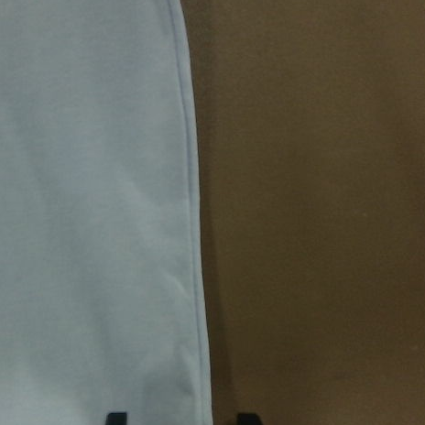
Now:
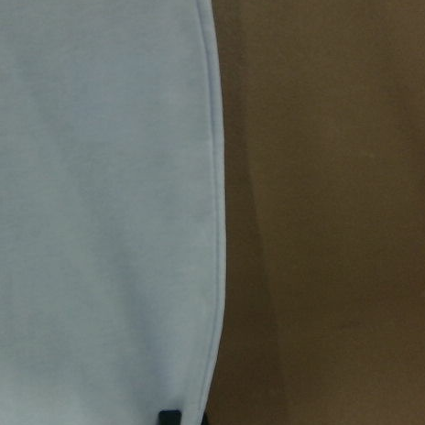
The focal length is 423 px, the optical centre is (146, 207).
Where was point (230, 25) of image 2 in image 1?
[209, 90]
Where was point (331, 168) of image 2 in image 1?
[304, 226]
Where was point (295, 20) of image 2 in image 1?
[271, 86]
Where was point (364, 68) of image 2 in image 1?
[336, 132]
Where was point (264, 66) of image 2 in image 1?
[241, 129]
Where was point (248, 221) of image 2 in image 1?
[225, 276]
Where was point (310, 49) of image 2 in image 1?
[285, 114]
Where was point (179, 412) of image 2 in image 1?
out of view
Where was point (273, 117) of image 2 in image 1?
[249, 178]
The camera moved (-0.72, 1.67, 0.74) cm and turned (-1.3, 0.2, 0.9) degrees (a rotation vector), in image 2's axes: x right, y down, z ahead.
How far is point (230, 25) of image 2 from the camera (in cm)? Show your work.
Same point in image 1: (209, 90)
Lens distortion: small
Without the rotation = (209, 90) rotated by (1.3, -0.2, -0.9) degrees = (206, 79)
Disparity in y = 79 − 25 = 54 px
Pixels from centre = 79 − 207 = -128 px
Depth = (focal length × move down − pixels from centre × move ahead) ÷ disparity = (423 × 1.67 − (-128) × 0.74) ÷ 54 = (706.41 − (-94.72)) ÷ 54 = 801.13 ÷ 54 = 14.8 cm
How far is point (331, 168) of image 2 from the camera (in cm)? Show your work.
Same point in image 1: (304, 226)
Lens distortion: small
Without the rotation = (304, 226) rotated by (1.3, -0.2, -0.9) degrees = (302, 214)
Disparity in y = 214 − 168 = 46 px
Pixels from centre = 214 − 207 = 7 px
Depth = (focal length × move down − pixels from centre × move ahead) ÷ disparity = (423 × 1.67 − 7 × 0.74) ÷ 46 = (706.41 − 5.18) ÷ 46 = 701.23 ÷ 46 = 15.2 cm
